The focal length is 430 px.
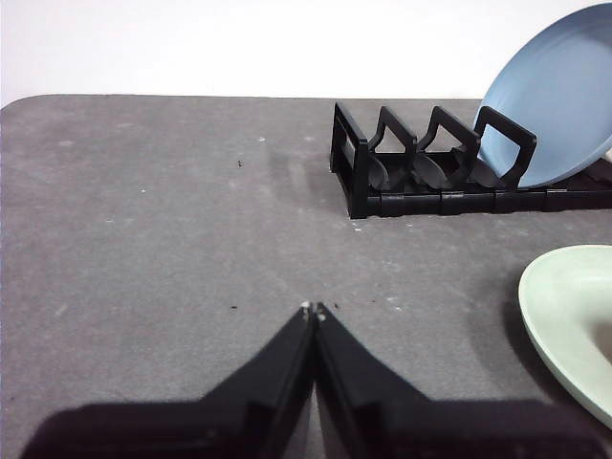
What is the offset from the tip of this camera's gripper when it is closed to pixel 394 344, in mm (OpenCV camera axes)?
(53, 47, 149)

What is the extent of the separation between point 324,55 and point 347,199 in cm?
39.3

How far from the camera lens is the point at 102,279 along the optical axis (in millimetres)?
319

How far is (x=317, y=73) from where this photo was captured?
0.741 m

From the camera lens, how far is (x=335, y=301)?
1.027 ft

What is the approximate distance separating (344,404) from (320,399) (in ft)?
0.104

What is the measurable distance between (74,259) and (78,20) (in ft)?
1.582

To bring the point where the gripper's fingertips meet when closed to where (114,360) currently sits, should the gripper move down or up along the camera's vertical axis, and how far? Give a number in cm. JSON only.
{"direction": "down", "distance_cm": 5.1}

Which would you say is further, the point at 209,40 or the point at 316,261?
the point at 209,40

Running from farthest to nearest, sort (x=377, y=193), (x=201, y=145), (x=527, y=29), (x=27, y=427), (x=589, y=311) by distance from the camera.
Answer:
(x=527, y=29) → (x=201, y=145) → (x=377, y=193) → (x=589, y=311) → (x=27, y=427)

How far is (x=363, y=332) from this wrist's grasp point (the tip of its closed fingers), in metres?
0.166

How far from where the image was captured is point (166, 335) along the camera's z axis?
27.8cm

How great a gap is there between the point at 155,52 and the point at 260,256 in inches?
19.31

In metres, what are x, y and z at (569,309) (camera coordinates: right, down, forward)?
(0.184, 0.057, 0.314)

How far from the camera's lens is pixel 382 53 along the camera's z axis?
29.12 inches

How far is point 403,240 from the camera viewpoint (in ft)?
1.264

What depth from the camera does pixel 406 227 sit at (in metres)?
0.405

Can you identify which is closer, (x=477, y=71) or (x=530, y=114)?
(x=530, y=114)

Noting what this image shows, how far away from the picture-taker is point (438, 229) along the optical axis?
40.4 centimetres

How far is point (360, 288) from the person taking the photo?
327 millimetres

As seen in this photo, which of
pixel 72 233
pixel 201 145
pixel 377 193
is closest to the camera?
pixel 72 233

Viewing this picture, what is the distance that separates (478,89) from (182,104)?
527mm

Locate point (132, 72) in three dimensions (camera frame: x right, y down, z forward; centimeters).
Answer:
(-28.7, -25.1, 69.3)

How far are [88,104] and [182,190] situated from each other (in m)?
0.330

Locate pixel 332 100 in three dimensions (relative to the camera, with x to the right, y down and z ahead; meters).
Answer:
(0.033, -0.221, 0.742)

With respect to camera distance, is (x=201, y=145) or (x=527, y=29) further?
(x=527, y=29)

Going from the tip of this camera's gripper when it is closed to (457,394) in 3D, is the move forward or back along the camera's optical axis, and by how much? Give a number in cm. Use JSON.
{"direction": "forward", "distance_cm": 12.0}
